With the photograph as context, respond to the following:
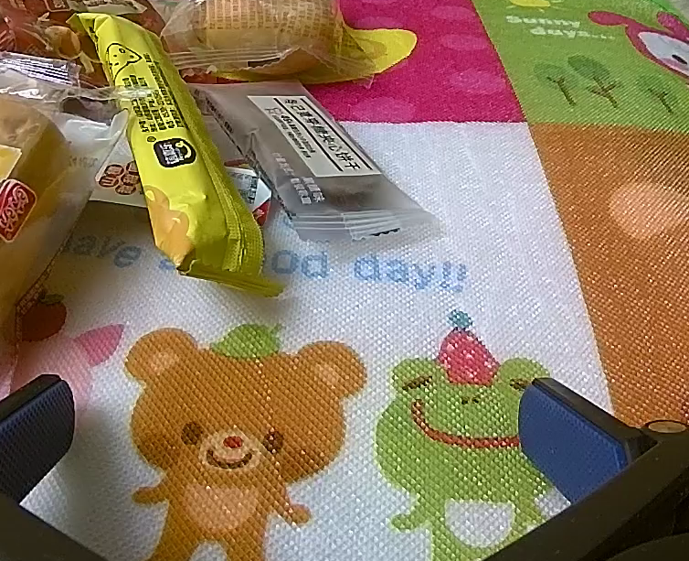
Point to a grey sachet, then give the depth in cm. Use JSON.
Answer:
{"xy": [332, 174], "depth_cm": 20.4}

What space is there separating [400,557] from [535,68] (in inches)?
9.03

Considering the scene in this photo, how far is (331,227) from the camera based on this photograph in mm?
204

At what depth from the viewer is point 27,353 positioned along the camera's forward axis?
0.162m

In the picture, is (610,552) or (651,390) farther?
(651,390)

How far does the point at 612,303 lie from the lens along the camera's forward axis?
0.181 m

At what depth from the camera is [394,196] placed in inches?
8.53

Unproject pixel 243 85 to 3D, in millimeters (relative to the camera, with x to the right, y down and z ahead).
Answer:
(-37, -71, 242)

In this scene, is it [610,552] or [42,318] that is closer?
[610,552]

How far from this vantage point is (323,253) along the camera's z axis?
0.644ft

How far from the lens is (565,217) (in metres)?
0.208

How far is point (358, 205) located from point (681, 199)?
0.112 m

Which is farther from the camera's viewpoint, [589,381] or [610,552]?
[589,381]

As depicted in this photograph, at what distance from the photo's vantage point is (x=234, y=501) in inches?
5.45

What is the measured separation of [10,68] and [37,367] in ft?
0.272

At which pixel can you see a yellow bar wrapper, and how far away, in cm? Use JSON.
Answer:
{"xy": [166, 154], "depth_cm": 17.6}

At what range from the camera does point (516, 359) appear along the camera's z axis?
0.169 m

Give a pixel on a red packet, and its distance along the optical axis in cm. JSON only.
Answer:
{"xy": [47, 8], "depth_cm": 23.0}

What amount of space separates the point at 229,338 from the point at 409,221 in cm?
6.9

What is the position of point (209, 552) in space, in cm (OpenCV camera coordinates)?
(-2.6, 5.5, 12.9)
